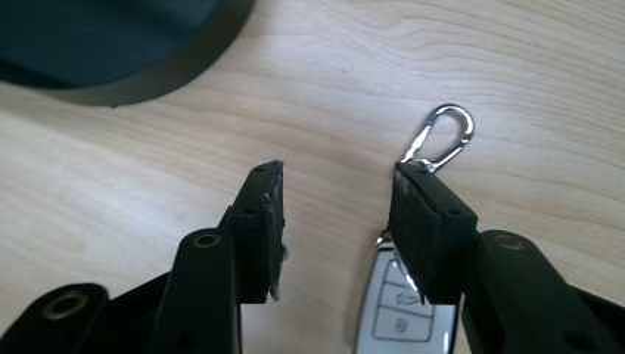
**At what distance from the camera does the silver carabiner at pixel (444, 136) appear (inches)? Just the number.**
5.9

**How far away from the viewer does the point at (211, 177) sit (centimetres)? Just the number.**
15.0

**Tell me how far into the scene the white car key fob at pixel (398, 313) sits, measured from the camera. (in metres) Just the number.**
0.132

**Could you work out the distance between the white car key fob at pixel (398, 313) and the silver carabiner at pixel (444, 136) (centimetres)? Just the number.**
8.2

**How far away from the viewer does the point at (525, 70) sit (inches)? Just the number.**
5.9

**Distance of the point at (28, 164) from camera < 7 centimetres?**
No.

